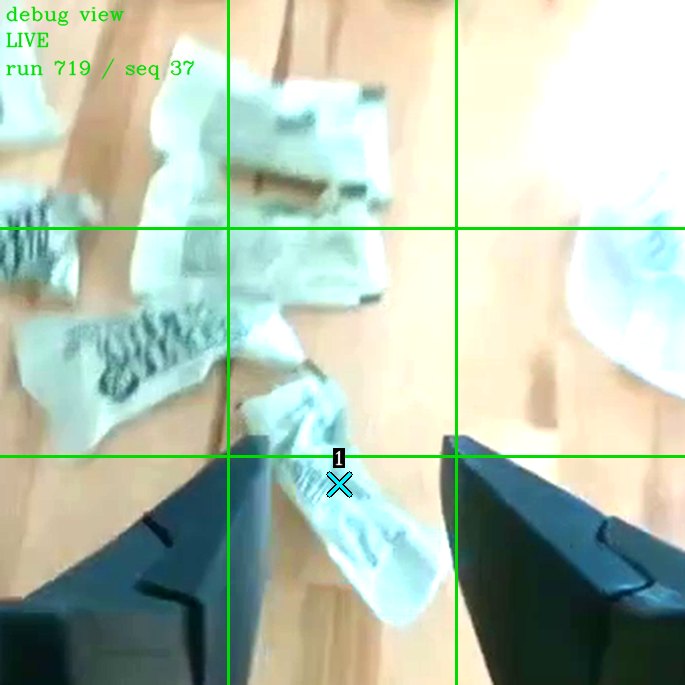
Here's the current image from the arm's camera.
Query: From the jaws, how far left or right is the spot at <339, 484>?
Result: 4 mm left, approximately.
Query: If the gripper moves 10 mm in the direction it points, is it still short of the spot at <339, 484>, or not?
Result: Yep.
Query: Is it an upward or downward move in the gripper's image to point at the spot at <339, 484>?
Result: That's a move down.
